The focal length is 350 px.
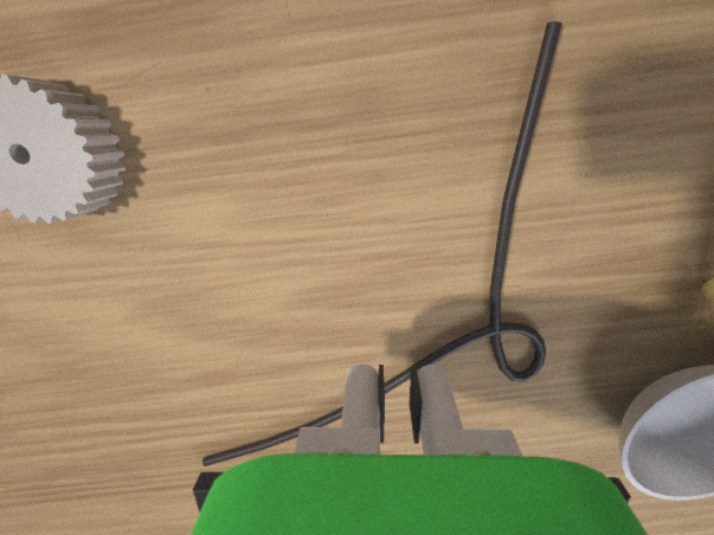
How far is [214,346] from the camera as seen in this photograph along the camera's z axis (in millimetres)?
195

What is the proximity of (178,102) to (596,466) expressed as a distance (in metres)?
0.319

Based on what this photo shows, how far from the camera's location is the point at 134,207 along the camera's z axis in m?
0.167

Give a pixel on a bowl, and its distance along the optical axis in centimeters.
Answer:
[686, 433], 21.3 centimeters

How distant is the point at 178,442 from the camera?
221 millimetres

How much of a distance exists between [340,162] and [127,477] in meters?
0.245

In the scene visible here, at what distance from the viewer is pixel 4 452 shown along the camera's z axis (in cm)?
22.4

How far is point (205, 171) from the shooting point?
0.161 metres

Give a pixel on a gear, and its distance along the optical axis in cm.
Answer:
(55, 147), 13.8 cm

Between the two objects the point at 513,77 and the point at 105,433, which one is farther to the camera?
the point at 105,433

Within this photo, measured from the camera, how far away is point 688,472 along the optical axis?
20.8 cm

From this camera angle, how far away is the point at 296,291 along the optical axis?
183 mm

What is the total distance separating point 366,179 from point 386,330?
8.1 centimetres

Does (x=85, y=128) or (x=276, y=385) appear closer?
(x=85, y=128)

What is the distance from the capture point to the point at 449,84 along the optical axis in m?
0.147

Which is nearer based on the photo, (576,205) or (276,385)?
(576,205)

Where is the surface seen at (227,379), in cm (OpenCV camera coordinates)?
(-7.4, 6.4, 20.3)

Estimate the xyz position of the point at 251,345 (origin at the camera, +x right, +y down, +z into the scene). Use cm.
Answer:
(-5.8, 4.3, 19.5)

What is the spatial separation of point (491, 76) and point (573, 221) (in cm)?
7.8
